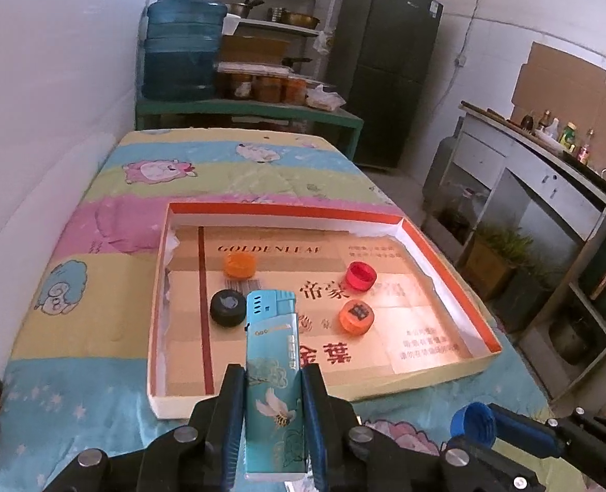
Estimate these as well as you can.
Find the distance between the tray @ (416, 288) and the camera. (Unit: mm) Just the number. 339
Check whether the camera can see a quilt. Yes.
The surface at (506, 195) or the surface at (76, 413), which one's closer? surface at (76, 413)
